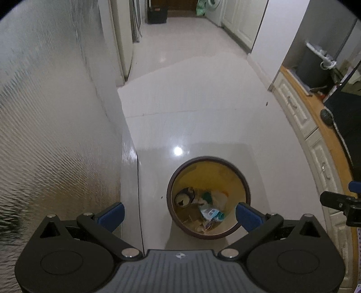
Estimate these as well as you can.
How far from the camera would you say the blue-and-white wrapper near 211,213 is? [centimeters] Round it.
It's roughly 58 centimeters from the lens.
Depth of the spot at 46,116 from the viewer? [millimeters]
Close to 112 millimeters.
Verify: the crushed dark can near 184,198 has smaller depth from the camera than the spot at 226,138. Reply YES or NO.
YES
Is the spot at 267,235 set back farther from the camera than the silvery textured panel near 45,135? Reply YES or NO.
NO
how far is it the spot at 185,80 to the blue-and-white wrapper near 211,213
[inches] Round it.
It comes to 34 inches.
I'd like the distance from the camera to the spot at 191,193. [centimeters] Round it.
Around 62 centimeters.
